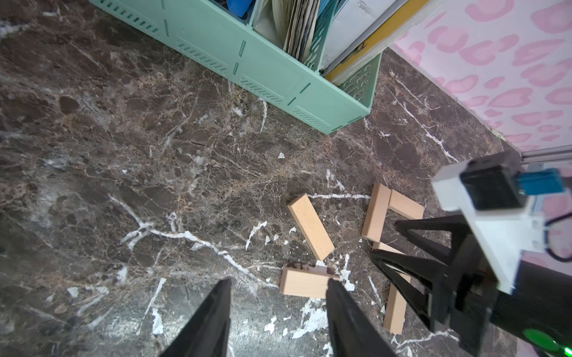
- the plank at x=300, y=207 less than 100 millimetres from the end effector fingertips
- no
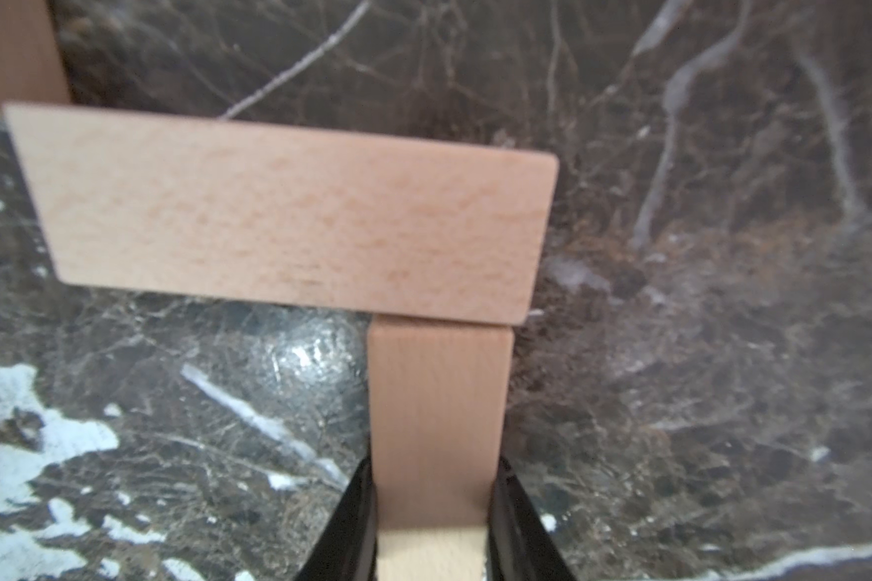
- the plank at x=178, y=204 less than 60 millimetres from the end effector fingertips
- no
